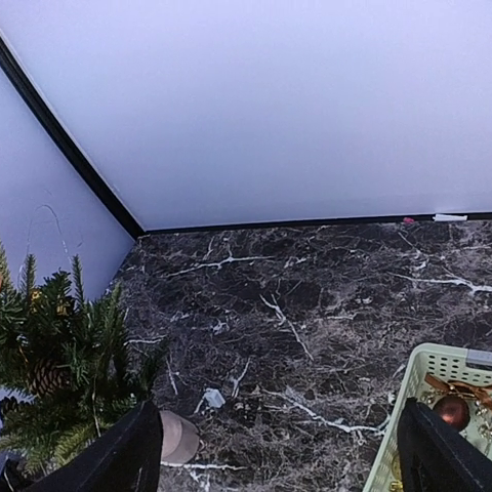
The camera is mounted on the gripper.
If the brown ribbon bow located at x=459, y=388 were knocked straight sideways toward the closer of the photo's left and right edges, which edge would it head for, right or left?
=> right
Suppose a robot must pull the brown ribbon bow located at x=459, y=388, not push it, so it lines up with the image centre. Which side of the brown ribbon bow located at x=459, y=388 should the gripper hold, left or right?
=> left
